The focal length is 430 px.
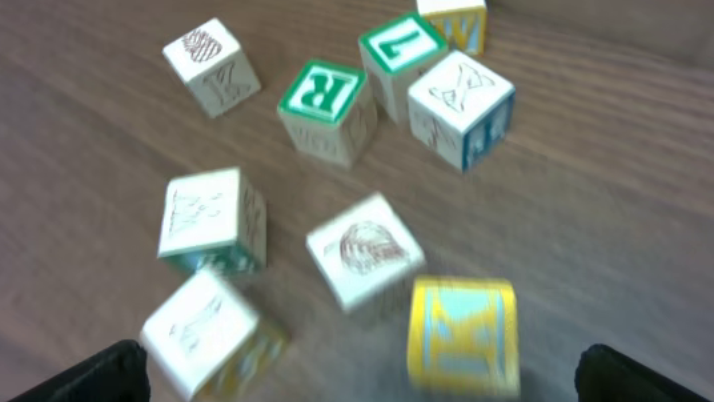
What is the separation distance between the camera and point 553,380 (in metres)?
0.135

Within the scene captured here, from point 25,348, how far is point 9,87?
0.174 meters

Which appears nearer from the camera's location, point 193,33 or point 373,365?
point 373,365

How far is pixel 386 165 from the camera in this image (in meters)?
0.187

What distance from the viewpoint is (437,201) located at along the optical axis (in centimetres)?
17.4

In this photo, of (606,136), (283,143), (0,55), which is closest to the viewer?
(606,136)

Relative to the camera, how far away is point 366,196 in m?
0.181

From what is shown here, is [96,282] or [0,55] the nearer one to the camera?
[96,282]

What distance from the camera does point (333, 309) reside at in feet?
0.529

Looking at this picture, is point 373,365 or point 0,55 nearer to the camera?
point 373,365

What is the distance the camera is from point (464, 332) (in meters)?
0.117

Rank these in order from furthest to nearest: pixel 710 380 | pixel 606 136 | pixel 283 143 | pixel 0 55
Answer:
pixel 0 55 > pixel 283 143 > pixel 606 136 > pixel 710 380

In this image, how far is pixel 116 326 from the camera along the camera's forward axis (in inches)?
6.91

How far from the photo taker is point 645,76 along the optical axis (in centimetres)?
18.4

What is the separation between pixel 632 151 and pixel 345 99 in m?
0.116

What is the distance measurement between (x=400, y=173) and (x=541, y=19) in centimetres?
11.0

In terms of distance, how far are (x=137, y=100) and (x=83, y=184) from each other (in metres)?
0.054

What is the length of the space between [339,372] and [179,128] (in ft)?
0.482

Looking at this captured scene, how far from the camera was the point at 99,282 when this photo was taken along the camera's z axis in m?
0.187

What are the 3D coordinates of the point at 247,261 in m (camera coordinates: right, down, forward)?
(-0.042, 0.023, 0.166)

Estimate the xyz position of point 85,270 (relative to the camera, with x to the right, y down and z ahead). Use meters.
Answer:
(-0.118, 0.031, 0.192)

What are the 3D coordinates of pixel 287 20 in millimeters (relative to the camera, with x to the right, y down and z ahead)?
(-39, -103, 248)

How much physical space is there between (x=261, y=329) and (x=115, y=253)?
9.6cm
